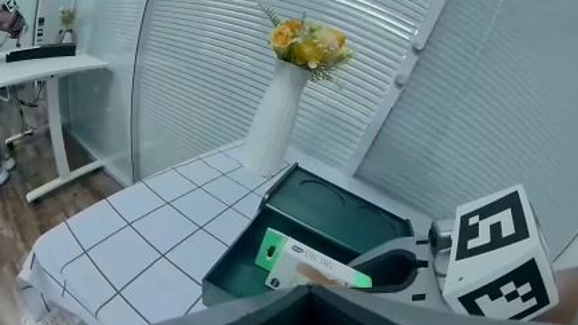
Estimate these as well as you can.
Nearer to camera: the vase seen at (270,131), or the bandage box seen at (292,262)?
bandage box
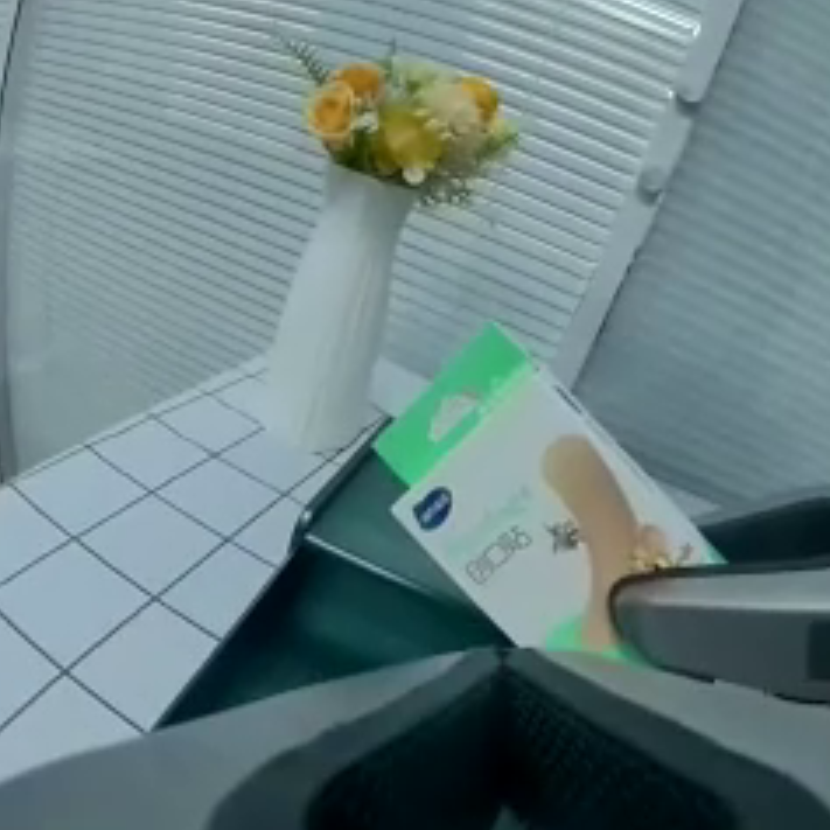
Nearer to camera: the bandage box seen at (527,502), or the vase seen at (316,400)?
bandage box
